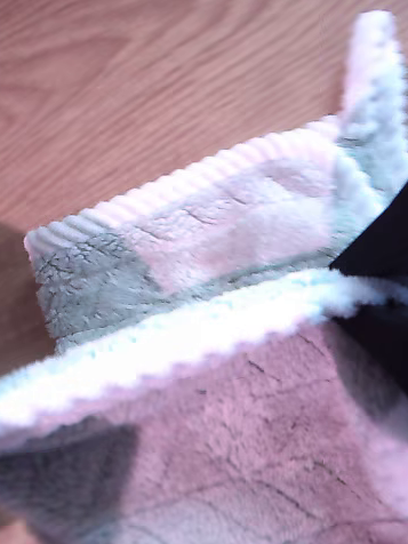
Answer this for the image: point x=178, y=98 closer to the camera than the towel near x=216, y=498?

No

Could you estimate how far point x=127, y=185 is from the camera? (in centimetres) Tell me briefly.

20.7 centimeters, roughly.

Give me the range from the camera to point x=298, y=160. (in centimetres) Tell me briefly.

Maybe 18.2 centimeters.

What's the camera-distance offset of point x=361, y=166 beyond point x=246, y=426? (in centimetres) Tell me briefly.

Estimated 2.9 centimeters.

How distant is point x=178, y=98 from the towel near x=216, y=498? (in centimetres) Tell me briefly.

The distance is about 14.9 centimeters.

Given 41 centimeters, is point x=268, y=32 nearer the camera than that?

Yes

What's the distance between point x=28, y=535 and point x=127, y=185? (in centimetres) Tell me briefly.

approx 13.7 centimeters

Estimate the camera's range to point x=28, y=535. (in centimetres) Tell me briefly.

Its depth is about 19.2 centimeters.

